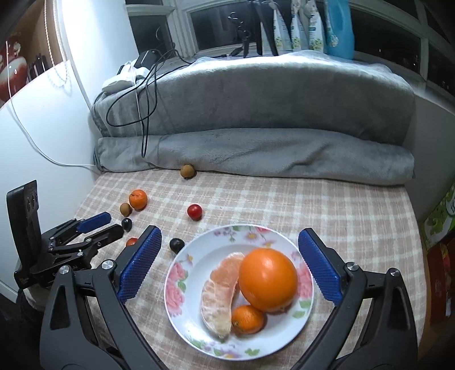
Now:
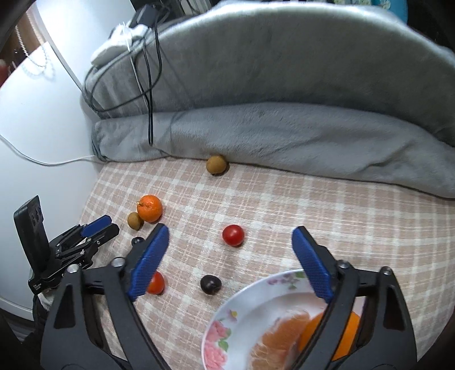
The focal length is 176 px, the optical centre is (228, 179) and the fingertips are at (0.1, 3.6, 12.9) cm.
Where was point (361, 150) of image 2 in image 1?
[286, 154]
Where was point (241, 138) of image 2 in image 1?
[203, 151]
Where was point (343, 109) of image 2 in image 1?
[272, 129]
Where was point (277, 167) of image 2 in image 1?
[228, 171]
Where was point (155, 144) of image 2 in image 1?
[146, 157]
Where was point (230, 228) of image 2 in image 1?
[192, 206]
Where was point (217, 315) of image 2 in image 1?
[178, 257]
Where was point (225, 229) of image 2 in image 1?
[189, 207]
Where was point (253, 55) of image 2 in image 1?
[213, 98]
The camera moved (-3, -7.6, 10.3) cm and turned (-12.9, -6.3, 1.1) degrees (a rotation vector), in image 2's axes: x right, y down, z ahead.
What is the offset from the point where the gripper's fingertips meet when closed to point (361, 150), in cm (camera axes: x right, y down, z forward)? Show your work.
In image 1: (286, 154)
Lens distortion: too large to triangulate
Depth by eye ≈ 17.0 cm
Right of the camera ≈ 16.6 cm
Down from the camera ≈ -3.7 cm
From the fingertips = (right, down, depth) - fingertips = (16.6, -3.7, 17.0) - (0.1, 3.6, 12.9) = (16.5, -7.3, 4.1) cm
If I closed now, would that point be between the fingertips? no
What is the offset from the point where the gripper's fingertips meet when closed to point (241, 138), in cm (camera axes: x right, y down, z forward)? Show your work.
In image 1: (203, 151)
Lens distortion: small
Without the rotation = (203, 151) rotated by (12.9, 6.3, -1.1) degrees = (221, 109)
Disparity in y = 109 - 138 = -29 px
Pixels from centre = 109 - 179 = -70 px
Depth = (focal length * move down - pixels from centre * move ahead) / disparity = (176 * (-7.6) - (-70) * 10.3) / (-29) = (-1337.6 - (-721)) / (-29) = -616.6 / (-29) = 21.3 cm
Right of the camera ≈ 1.5 cm
Down from the camera ≈ -5.1 cm
From the fingertips = (right, down, depth) - fingertips = (1.5, -5.1, 21.3) - (0.1, 3.6, 12.9) = (1.4, -8.7, 8.4) cm
If I closed now, would that point be between the fingertips? no
